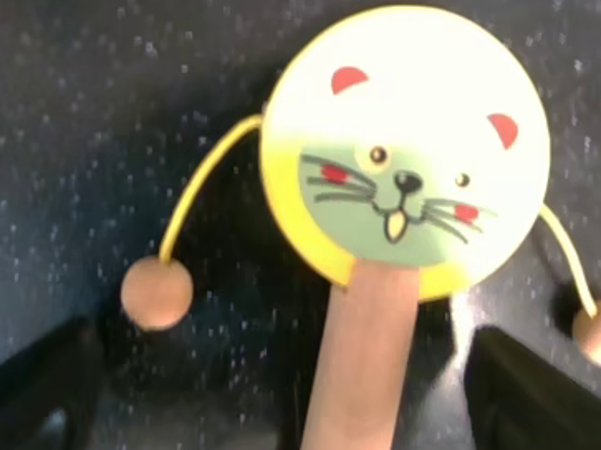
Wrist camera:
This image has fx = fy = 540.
Sliding the rattle drum straight sideways out of the frame, which way is the shorter trip, left or right?
right
If this image were displayed mirrored, would the bead at (158, 293) show up on the left or right half?
right
If the bead at (158, 293) and the rattle drum got mixed up and traded places, where would the rattle drum sit relative to the bead at (158, 293) afterward, left or right?
left
